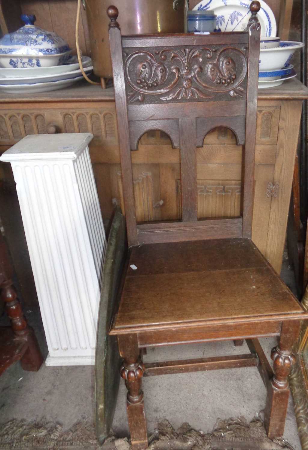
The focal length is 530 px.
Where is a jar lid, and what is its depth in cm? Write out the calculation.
Location: (201, 13)
Opposite edges: (187, 12), (215, 15)
Apparent size = √((215 − 187)² + (15 − 12)²) = 28 px
Physical size ≈ 9.5 cm
Depth = focal length × physical size ÷ apparent size = 530 × 9.5 ÷ 28 = 179.8 cm
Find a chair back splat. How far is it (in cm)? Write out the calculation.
Location: (187, 115)
Opposite edges: (185, 34), (187, 239)
Apparent size = √((187 − 185)² + (239 − 34)²) = 205 px
Physical size ≈ 65.9 cm
Depth = focal length × physical size ÷ apparent size = 530 × 65.9 ÷ 205 = 170.4 cm
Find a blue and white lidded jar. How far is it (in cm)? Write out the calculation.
Location: (200, 21)
Opposite edges: (187, 21), (215, 21)
Apparent size = 215 − 187 = 28 px
Physical size ≈ 9.5 cm
Depth = focal length × physical size ÷ apparent size = 530 × 9.5 ÷ 28 = 179.8 cm
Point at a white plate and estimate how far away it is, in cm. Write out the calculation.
Location: (274, 82)
Opposite edges: (258, 86), (297, 74)
Apparent size = √((297 − 258)² + (86 − 74)²) = 41 px
Physical size ≈ 13.9 cm
Depth = focal length × physical size ÷ apparent size = 530 × 13.9 ÷ 41 = 179.7 cm
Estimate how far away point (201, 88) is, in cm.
169.1
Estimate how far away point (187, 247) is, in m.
1.79
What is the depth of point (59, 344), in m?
1.95
